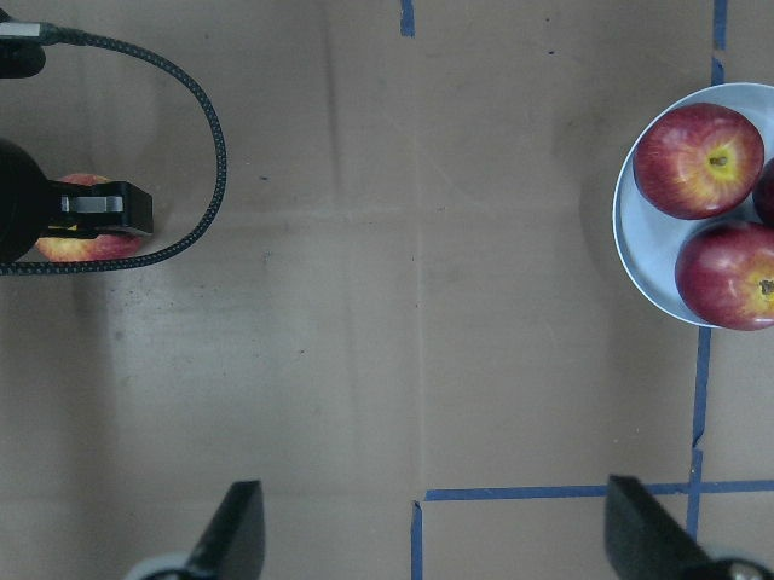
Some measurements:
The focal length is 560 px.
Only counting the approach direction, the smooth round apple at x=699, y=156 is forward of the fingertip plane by 0.220 metres.
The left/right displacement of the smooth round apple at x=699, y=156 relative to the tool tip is 0.188 metres to the right.
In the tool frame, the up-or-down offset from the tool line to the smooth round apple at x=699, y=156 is 0.124 metres up.
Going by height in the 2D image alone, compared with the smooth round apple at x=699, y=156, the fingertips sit lower.
